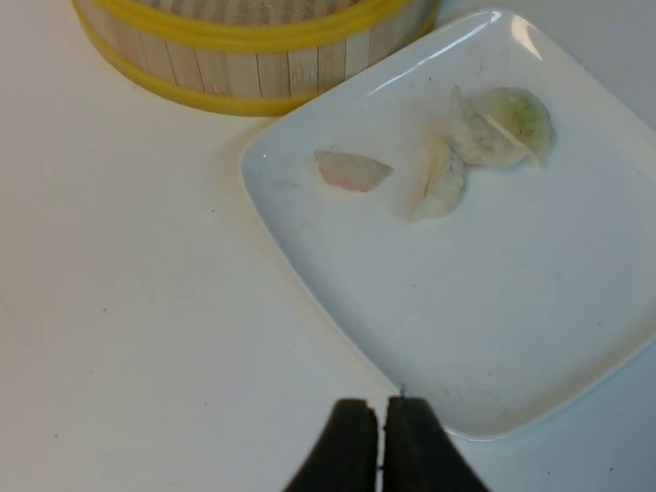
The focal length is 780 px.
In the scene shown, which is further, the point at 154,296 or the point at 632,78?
the point at 632,78

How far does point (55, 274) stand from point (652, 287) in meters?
0.35

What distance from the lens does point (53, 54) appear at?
0.54m

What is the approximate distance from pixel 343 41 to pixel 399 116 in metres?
0.06

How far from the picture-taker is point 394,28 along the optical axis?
19.65 inches

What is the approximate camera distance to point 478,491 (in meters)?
0.09

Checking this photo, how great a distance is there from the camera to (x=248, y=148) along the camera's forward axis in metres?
0.47

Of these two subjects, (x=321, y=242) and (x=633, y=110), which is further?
(x=633, y=110)

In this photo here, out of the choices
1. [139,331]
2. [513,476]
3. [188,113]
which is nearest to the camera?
[513,476]

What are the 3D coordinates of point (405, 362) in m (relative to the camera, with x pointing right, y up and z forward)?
(0.043, -0.064, 0.427)

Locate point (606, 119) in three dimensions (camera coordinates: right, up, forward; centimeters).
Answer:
(18.2, 8.3, 50.5)

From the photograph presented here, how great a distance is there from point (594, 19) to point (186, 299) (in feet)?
1.16

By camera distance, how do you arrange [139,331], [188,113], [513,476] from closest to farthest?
1. [513,476]
2. [139,331]
3. [188,113]

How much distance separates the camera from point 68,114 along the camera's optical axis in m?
0.51

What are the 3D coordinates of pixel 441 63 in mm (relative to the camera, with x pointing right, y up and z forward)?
(77, 123, 525)

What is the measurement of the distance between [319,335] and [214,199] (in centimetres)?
11.1

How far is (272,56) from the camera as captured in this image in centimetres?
46.8

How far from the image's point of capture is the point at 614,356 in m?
0.43

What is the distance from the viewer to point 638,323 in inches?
17.28

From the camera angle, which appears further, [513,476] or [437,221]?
[437,221]

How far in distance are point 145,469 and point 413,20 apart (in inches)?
12.62

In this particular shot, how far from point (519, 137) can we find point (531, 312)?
120 mm

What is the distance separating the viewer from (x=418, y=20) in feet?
1.71
